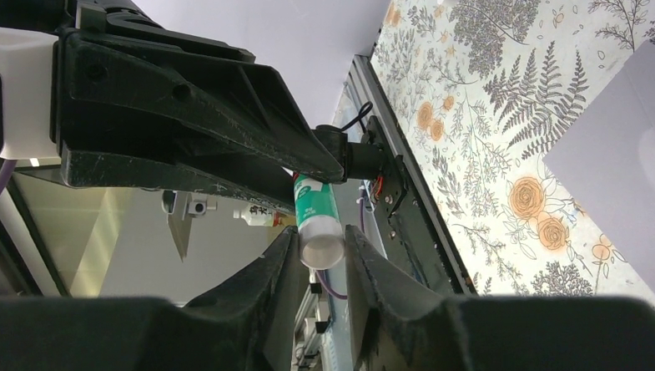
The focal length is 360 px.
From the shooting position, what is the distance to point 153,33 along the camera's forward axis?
6.61 inches

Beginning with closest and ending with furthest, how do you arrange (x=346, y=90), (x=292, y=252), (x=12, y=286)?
(x=292, y=252) → (x=346, y=90) → (x=12, y=286)

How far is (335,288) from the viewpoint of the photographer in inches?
33.15

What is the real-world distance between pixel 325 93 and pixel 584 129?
0.653 m

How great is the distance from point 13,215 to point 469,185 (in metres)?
3.694

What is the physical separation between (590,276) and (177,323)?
0.324m

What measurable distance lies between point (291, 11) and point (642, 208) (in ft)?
2.182

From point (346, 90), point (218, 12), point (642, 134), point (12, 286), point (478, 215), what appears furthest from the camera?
point (12, 286)

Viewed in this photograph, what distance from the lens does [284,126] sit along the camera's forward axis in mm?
186

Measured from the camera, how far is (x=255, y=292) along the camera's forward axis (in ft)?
0.252

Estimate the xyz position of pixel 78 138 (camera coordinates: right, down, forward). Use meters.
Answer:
(-0.113, -0.021, 0.161)

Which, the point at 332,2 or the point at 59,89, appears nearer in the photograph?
the point at 59,89

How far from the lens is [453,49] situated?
45.8 cm

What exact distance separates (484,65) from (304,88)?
51.8cm

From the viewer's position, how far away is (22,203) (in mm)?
2907

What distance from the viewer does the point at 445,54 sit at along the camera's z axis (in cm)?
47.6

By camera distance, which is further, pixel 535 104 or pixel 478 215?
pixel 478 215

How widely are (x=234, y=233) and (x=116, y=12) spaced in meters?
2.502

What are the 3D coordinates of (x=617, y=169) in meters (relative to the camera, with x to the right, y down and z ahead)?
(0.208, -0.012, 0.258)

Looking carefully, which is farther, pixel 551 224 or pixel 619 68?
pixel 551 224

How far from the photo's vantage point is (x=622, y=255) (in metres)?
0.252

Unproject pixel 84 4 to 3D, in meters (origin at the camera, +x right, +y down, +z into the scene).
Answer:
(-0.099, -0.074, 0.145)

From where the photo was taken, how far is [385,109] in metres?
0.639
